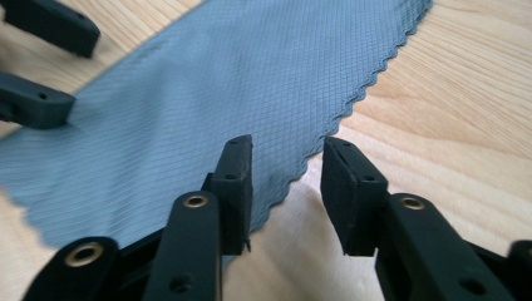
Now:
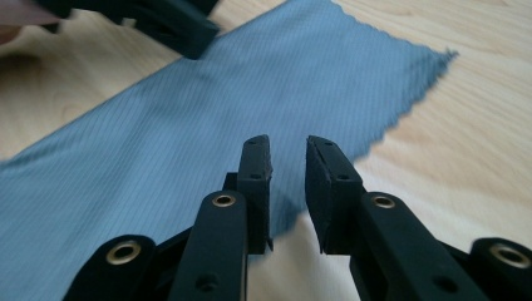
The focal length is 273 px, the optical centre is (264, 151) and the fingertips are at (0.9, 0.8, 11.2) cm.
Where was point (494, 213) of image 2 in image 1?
[470, 161]
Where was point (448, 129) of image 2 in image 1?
[425, 85]
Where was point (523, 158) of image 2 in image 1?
[498, 109]
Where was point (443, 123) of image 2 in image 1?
[420, 79]
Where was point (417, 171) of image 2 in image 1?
[395, 123]
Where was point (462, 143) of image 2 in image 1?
[438, 97]
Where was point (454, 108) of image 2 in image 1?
[430, 64]
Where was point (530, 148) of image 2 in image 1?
[503, 99]
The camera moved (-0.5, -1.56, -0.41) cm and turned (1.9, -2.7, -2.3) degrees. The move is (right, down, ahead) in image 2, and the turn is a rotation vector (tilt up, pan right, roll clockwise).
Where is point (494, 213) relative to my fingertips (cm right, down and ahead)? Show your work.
Same point in image 1: (470, 161)
Lens distortion: small
Without the rotation = (470, 161) rotated by (-1.9, 2.7, 2.3) degrees = (491, 179)
Shift in y = 179 - 213 = -34 px
Pixels from centre = 179 - 151 = 28 px
Depth = (focal length × move down - pixels from centre × move ahead) / shift = (273 × (-1.56) - 28 × (-0.41)) / (-34) = (-425.88 - (-11.48)) / (-34) = -414.4 / (-34) = 12.2 cm
Right of the camera = (x - centre x) × depth / focal length = (494 - 264) × 12.2 / 273 = 10.3 cm
Down from the camera = (y - centre y) × depth / focal length = (213 - 151) × 12.2 / 273 = 2.8 cm
Offset = (right, down, depth) - fingertips = (10.3, 2.8, 12.2) - (0.9, 0.8, 11.2) = (9.4, 2.0, 1.0) cm
Is that point where the fingertips would close? no
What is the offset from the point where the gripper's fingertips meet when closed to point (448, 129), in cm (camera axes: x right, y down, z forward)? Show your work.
Same point in image 1: (425, 85)
Lens distortion: small
Without the rotation = (425, 85) rotated by (-1.9, 2.7, 2.3) degrees = (444, 100)
Shift in y = 100 - 129 = -29 px
Pixels from centre = 100 - 151 = -51 px
Depth = (focal length × move down - pixels from centre × move ahead) / shift = (273 × (-1.56) - (-51) × (-0.41)) / (-29) = (-425.88 - 20.91) / (-29) = -446.79 / (-29) = 15.4 cm
Right of the camera = (x - centre x) × depth / focal length = (448 - 264) × 15.4 / 273 = 10.4 cm
Down from the camera = (y - centre y) × depth / focal length = (129 - 151) × 15.4 / 273 = -1.2 cm
Offset = (right, down, depth) - fingertips = (10.4, -1.2, 15.4) - (0.9, 0.8, 11.2) = (9.5, -2.0, 4.2) cm
Is that point where the fingertips would close? no
